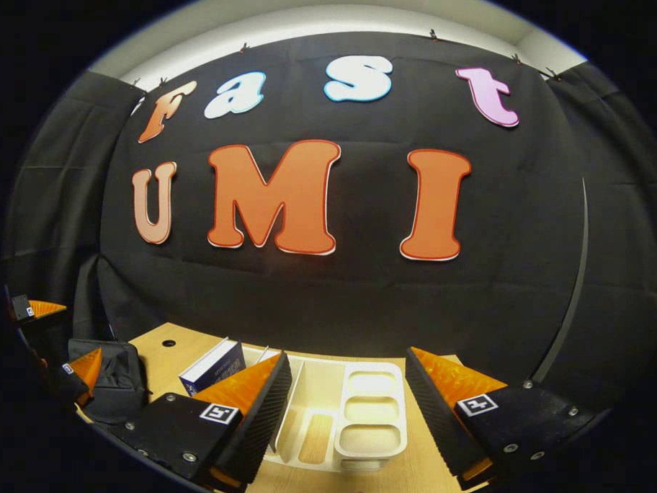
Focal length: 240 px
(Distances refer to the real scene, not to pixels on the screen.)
As the crow flies, pixel (211,136) to pixel (230,229) is 322 millimetres.
As the crow flies, pixel (483,193) to pixel (340,174) is 359 millimetres.
The straight-line distance between pixel (343,303) and pixel (342,285) is 57 millimetres.
Along the camera's viewing axis, pixel (340,174) is 499 millimetres out.
The distance from the camera to pixel (343,303) is 585 millimetres.
The camera is separated from pixel (342,285) by 571 millimetres.
